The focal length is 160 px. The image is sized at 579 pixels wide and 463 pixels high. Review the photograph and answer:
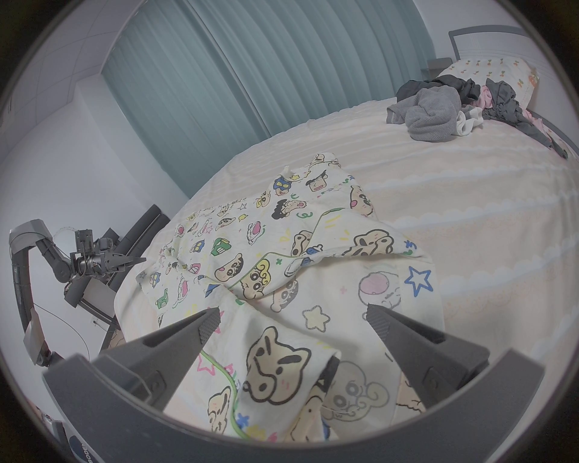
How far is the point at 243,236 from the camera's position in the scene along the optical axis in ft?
0.881

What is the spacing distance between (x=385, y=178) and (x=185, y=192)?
2.608 metres

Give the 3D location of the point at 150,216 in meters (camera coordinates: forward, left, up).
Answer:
(1.634, 1.821, 0.201)

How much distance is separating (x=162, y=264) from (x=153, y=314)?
0.432 feet

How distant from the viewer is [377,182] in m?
0.207

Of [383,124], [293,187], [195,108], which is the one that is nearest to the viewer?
[293,187]

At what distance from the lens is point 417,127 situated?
0.748 feet

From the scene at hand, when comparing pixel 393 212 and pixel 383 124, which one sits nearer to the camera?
pixel 393 212

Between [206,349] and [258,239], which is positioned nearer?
[206,349]

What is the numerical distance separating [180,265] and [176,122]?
6.431ft

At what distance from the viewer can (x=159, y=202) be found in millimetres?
1758

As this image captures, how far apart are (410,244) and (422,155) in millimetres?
204

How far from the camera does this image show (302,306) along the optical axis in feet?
0.429

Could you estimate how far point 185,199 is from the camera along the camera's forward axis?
2.108 metres

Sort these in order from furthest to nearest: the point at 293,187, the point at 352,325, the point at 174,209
the point at 174,209 > the point at 293,187 > the point at 352,325

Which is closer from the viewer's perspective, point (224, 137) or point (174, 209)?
point (224, 137)

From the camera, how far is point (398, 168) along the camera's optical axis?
0.674 feet

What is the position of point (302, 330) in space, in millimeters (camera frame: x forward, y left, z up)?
(116, -11, -81)

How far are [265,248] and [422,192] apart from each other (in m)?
0.220

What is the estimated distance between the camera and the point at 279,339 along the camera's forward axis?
10.5 cm

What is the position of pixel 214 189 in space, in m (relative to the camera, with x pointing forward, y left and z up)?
(0.669, 0.346, 0.196)

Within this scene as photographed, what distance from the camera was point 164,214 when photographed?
1.824 meters

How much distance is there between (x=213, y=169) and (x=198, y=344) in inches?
82.17
